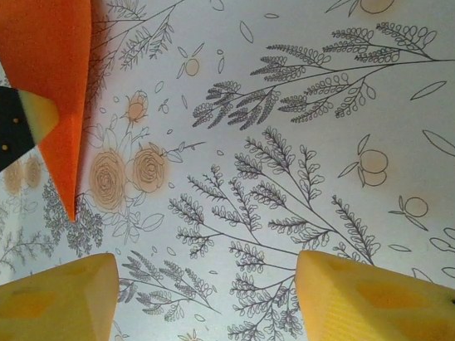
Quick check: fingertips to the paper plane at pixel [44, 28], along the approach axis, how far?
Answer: 17.4 cm
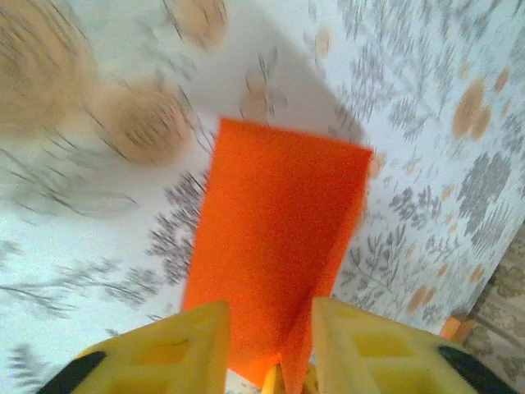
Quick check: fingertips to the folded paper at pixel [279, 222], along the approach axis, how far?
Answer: 6.8 cm
